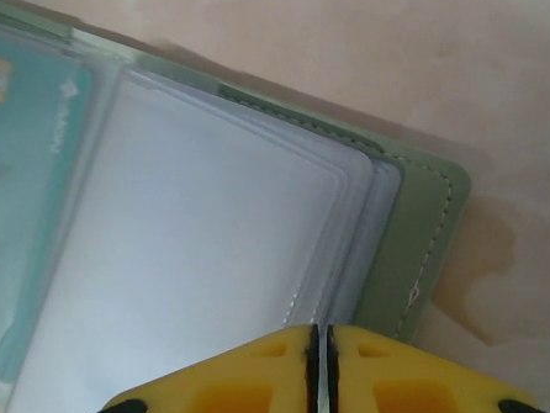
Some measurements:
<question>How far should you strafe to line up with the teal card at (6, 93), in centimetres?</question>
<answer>Maybe 8.0 cm to the left.</answer>
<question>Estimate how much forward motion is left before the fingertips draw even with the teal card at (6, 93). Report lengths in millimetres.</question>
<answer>Close to 49 mm.</answer>
